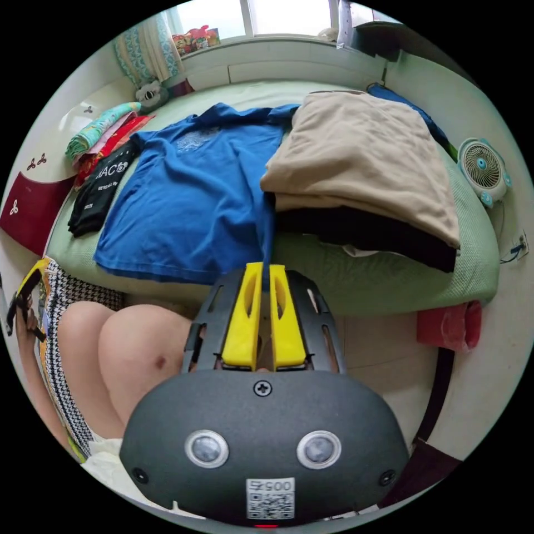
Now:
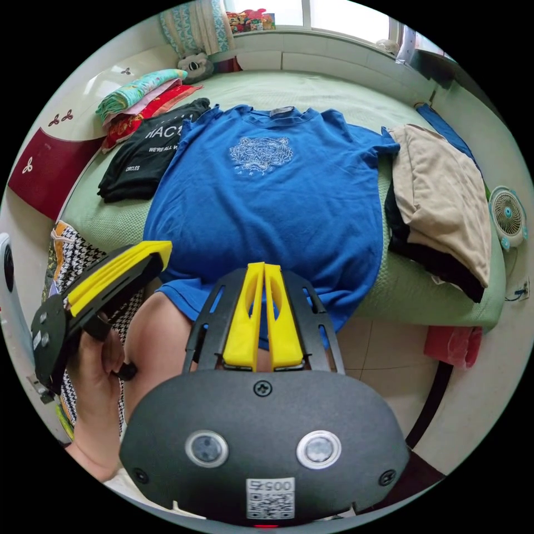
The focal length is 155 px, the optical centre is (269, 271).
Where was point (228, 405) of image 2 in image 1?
on the gripper
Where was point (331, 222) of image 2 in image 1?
[204, 216]
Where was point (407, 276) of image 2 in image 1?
[303, 253]
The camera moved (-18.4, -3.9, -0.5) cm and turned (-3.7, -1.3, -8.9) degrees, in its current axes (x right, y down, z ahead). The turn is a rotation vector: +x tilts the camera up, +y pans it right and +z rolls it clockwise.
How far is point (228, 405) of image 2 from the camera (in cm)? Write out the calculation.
In image 1: it moves with the camera, so can't triangulate
Estimated depth ≈ 3.9 cm
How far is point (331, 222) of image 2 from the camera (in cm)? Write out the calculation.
In image 1: (204, 216)
Lens distortion: too large to triangulate
Estimated depth ≈ 23.0 cm
